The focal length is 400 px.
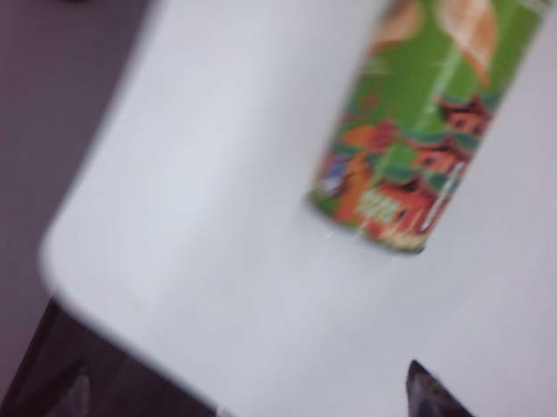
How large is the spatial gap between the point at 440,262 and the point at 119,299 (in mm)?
241

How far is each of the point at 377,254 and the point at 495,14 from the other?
0.150 m

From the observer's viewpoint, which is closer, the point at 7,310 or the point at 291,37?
the point at 291,37

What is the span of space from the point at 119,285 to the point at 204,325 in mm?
75

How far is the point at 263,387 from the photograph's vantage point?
310 mm

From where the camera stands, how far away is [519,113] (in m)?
0.222

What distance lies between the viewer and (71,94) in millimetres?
755

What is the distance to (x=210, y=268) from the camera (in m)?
0.297

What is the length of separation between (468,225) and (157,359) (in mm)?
254

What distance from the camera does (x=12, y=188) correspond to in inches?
30.17

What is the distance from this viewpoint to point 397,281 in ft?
0.866

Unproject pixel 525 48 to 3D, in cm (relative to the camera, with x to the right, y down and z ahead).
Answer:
(10.6, -6.9, 17.3)

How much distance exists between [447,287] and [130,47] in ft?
2.584

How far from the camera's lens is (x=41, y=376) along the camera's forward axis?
4.240 feet

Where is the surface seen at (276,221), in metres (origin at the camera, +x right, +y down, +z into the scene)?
(-0.001, 0.009, 0.275)

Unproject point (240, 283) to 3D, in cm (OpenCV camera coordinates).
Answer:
(-2.7, 5.4, 29.4)

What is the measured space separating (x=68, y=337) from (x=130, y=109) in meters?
1.171

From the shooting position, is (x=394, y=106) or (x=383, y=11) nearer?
(x=394, y=106)

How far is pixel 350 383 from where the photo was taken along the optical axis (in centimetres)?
29.0

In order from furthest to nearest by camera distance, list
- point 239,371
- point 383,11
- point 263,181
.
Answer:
point 239,371 > point 263,181 > point 383,11

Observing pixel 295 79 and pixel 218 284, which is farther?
pixel 218 284

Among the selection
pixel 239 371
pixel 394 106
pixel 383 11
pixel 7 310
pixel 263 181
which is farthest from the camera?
pixel 7 310

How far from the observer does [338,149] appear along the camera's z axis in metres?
0.192
